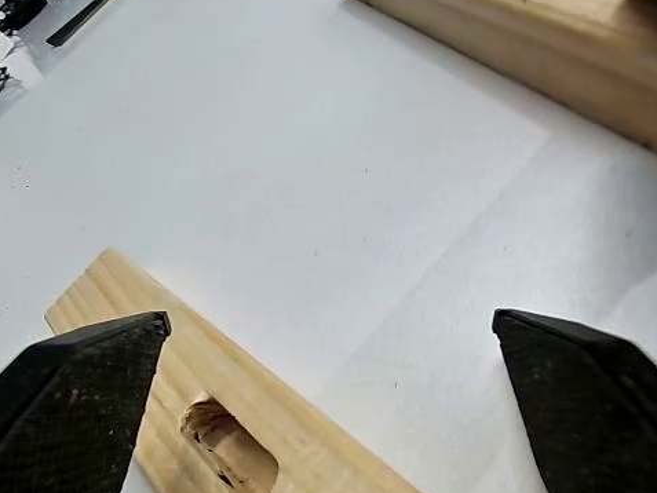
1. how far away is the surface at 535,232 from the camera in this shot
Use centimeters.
about 11.6 cm
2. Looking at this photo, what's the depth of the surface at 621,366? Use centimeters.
about 6.2 cm
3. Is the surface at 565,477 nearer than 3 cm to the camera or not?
no
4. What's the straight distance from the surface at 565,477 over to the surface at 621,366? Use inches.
about 0.9 in
